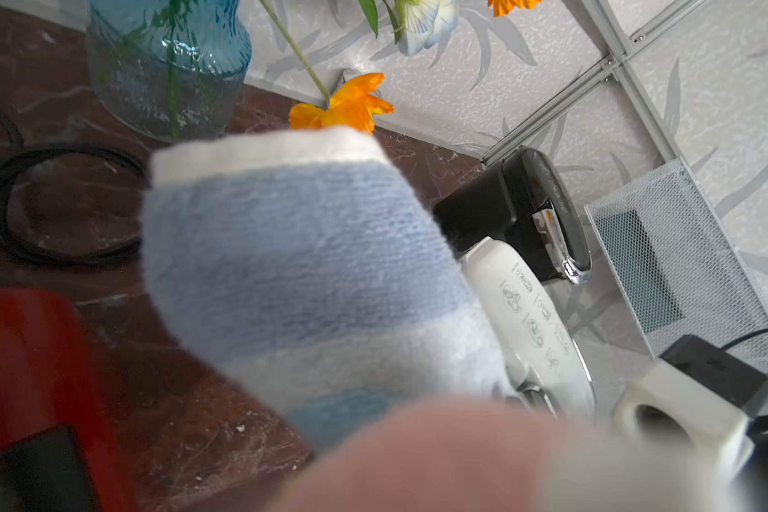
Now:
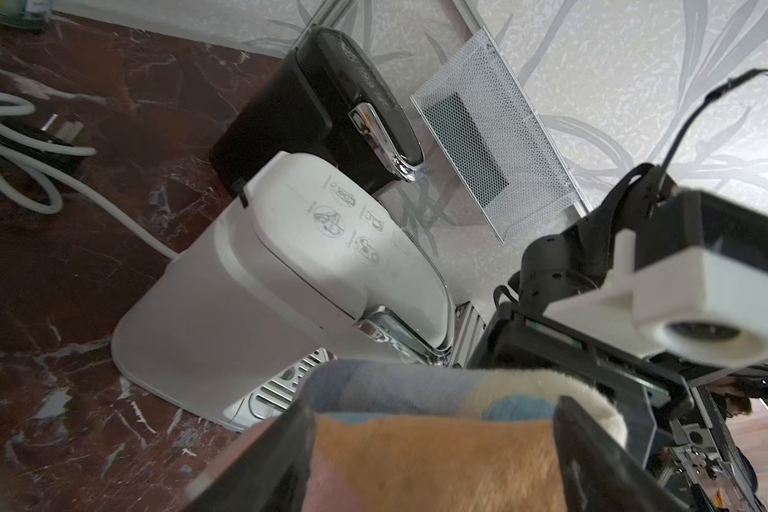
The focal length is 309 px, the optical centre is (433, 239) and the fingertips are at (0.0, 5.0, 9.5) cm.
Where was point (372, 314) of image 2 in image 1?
[528, 389]
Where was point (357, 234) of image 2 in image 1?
[530, 315]
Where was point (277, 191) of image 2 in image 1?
[482, 265]
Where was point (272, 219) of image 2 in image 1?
[476, 285]
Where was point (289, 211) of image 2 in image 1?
[488, 282]
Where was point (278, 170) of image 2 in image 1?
[485, 250]
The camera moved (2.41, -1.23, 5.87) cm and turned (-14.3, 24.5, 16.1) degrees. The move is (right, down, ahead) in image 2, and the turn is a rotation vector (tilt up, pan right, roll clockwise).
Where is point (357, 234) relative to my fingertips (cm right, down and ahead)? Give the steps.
Same point in image 1: (530, 315)
Lens distortion: small
Corrected for the turn = (530, 315) rotated by (14.3, -24.5, -16.1) degrees = (401, 225)
Parallax in x = 401 - 357 = 44 px
Pixels from centre = 401 - 433 = -32 px
Depth = (focal length · move right - pixels from centre · move ahead) / parallax = (309 · 2.41 - (-32) · 5.87) / 44 = (744.69 - (-187.84)) / 44 = 932.53 / 44 = 21.2 cm
Right of the camera = (x - centre x) · depth / focal length = (357 - 433) · 21.2 / 309 = -5.2 cm
Down from the camera = (y - centre y) · depth / focal length = (234 - 239) · 21.2 / 309 = -0.3 cm
From the fingertips = (right, down, depth) - fingertips = (-5.2, -0.3, 21.2) - (0.0, 5.0, 9.5) = (-5.2, -5.3, 11.7) cm
Would the fingertips close on that exact spot? no
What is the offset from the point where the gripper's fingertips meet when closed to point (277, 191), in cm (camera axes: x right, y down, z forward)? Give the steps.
Same point in image 1: (482, 265)
Lens distortion: small
Corrected for the turn = (482, 265) rotated by (14.3, -24.5, -16.1) degrees = (342, 191)
Parallax in x = 342 - 277 = 65 px
Pixels from centre = 342 - 433 = -91 px
Depth = (focal length · move right - pixels from centre · move ahead) / parallax = (309 · 2.41 - (-91) · 5.87) / 65 = (744.69 - (-534.17)) / 65 = 1278.86 / 65 = 19.7 cm
Right of the camera ≈ -10.0 cm
Down from the camera ≈ -2.8 cm
From the fingertips = (right, down, depth) - fingertips = (-10.0, -2.8, 19.7) - (0.0, 5.0, 9.5) = (-10.0, -7.8, 10.2) cm
Would the fingertips close on that exact spot? no
